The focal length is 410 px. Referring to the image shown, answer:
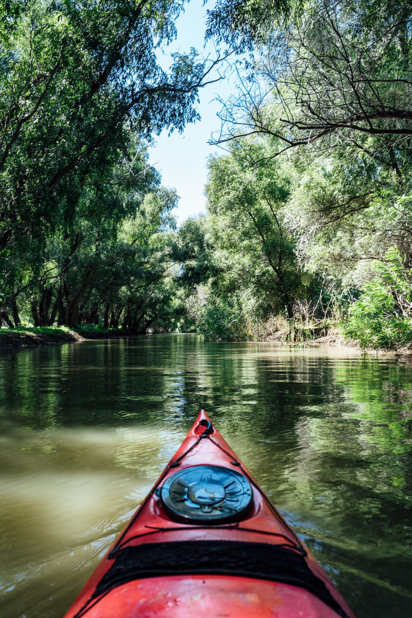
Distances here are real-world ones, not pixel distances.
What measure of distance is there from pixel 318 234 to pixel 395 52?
4.80m

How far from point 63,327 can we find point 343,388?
2023 centimetres

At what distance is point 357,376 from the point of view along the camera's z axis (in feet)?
25.1

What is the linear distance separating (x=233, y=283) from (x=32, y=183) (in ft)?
47.7

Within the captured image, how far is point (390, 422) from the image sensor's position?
436 centimetres

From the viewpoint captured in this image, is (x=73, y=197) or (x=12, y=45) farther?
(x=12, y=45)

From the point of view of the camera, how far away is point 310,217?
10371 millimetres

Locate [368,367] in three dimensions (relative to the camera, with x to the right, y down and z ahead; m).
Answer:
(3.62, 1.31, 9.08)

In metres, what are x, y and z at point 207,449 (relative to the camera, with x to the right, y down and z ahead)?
(0.01, 0.87, 2.51)

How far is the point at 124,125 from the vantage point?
25.9ft

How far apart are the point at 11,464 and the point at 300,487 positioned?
87.5 inches

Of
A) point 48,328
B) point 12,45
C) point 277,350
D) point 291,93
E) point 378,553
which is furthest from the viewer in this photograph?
point 48,328

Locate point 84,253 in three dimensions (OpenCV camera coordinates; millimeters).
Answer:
(-6422, -2947, 21398)

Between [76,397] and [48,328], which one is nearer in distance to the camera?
[76,397]

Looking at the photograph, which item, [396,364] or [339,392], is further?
[396,364]

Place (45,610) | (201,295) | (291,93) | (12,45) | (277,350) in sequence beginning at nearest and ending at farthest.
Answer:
(45,610) < (291,93) < (12,45) < (277,350) < (201,295)

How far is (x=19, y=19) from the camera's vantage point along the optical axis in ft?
26.9

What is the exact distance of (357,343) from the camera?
515 inches

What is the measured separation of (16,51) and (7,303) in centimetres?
944

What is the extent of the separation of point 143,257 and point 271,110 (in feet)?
70.7

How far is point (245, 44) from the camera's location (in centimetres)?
667

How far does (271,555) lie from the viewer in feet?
4.53

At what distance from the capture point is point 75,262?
21127 millimetres
